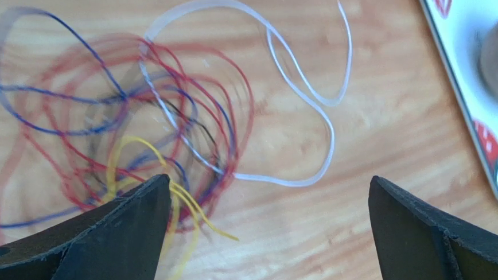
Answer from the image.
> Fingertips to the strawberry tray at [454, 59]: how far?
0.401 m
